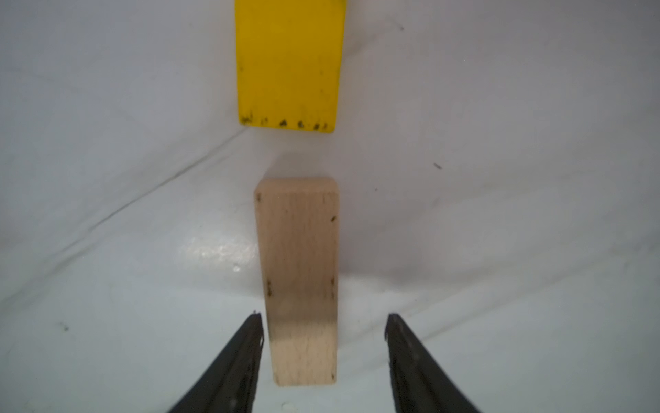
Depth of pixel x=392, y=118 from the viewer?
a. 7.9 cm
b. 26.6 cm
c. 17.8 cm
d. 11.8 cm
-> a
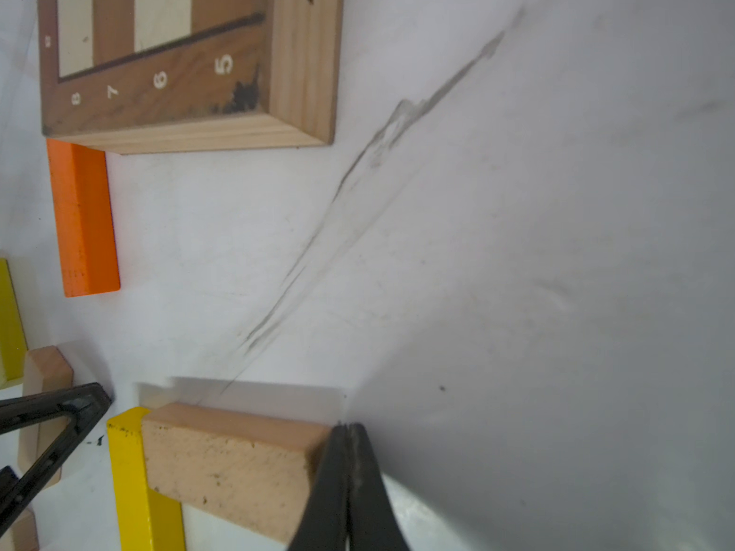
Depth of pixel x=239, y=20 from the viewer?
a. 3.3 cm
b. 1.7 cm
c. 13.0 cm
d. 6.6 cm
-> d
